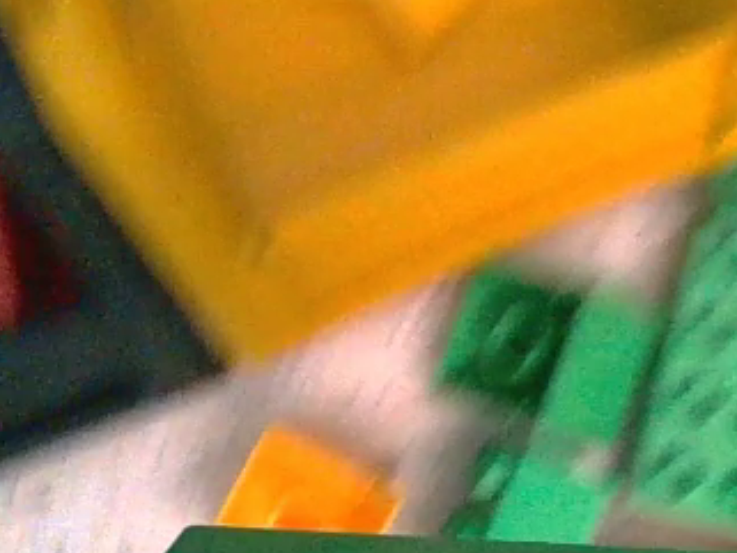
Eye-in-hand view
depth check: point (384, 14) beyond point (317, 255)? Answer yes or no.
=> Yes.
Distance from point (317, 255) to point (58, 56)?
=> Estimated: 5.3 centimeters.
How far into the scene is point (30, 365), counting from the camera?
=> Looks like 16.1 centimeters.
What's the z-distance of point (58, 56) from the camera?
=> Looks like 12.8 centimeters.
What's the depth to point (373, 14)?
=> 20.4 centimeters, roughly.
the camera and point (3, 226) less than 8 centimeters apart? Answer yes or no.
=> No.
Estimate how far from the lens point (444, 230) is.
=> Approximately 16.6 centimeters.
